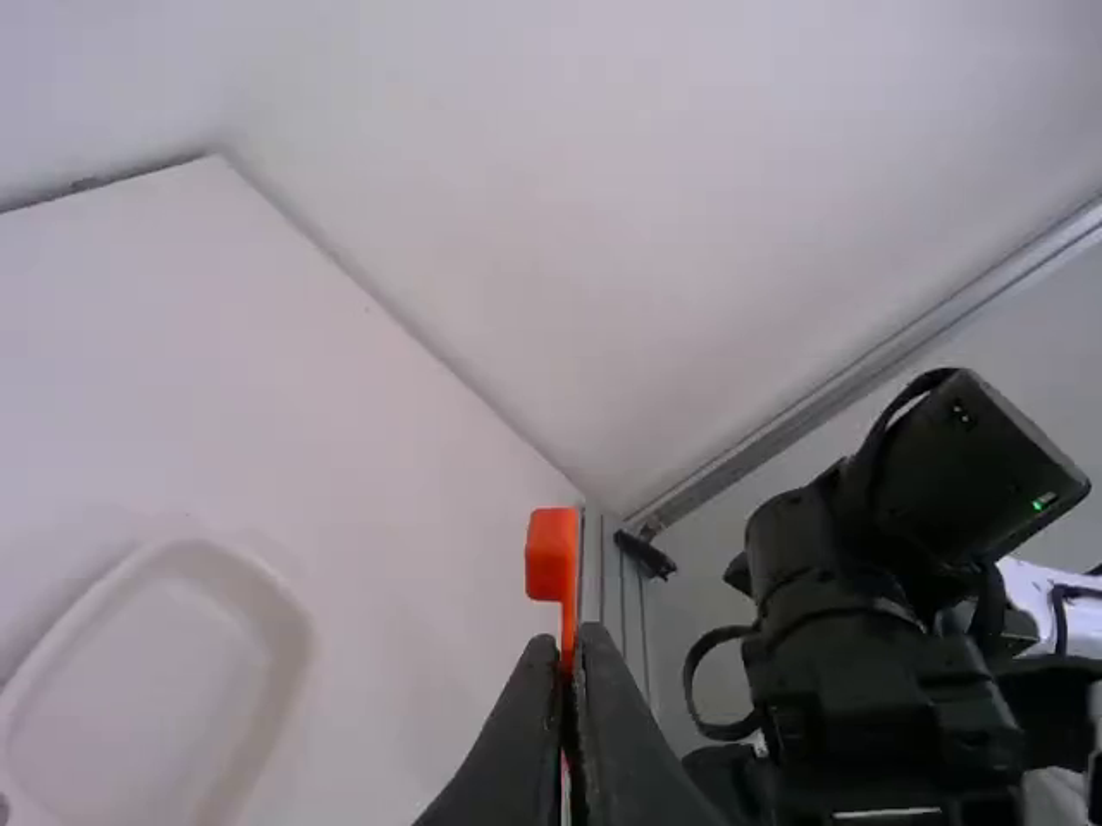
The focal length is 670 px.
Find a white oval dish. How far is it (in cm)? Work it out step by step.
Location: (157, 661)
Edge pixels: (45, 637), (268, 753)
Size in the image = √((268 - 45)² + (753 - 637)²) = 251 px
True size ≈ 14.9 cm
Depth = focal length · true size / size in the image = 670 · 14.9 / 251 = 39.8 cm
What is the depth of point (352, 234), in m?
0.904
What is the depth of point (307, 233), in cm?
90.2
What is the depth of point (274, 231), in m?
0.843
